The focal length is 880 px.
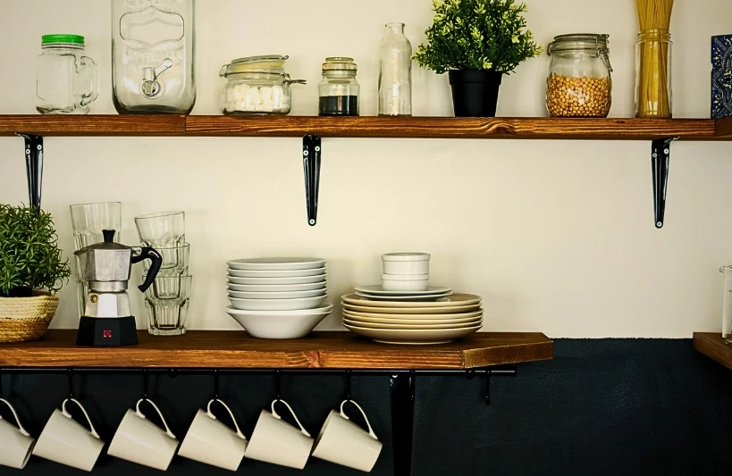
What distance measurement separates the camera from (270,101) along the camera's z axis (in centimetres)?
203

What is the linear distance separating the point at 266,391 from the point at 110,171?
69 centimetres

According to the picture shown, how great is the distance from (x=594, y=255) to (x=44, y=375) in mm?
1420

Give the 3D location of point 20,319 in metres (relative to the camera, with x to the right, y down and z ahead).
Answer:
(-0.78, 0.18, 1.98)

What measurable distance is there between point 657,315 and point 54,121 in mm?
1545

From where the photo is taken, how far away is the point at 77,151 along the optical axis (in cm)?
222

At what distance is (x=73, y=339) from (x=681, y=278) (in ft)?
4.94

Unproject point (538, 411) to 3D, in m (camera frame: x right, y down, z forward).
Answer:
(0.43, 0.44, 2.22)

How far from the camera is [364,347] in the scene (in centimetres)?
196

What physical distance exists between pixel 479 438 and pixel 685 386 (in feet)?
1.75

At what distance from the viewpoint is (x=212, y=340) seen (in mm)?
2034

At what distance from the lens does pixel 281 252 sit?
2.23 metres

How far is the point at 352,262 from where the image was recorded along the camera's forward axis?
223cm

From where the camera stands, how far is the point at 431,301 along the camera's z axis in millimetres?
2020

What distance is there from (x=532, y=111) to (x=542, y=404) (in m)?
0.74

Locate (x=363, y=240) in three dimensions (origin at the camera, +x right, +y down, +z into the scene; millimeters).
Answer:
(-7, 7, 2227)

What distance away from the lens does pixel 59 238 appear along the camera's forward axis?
7.28 ft

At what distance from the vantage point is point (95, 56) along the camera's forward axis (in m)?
2.20
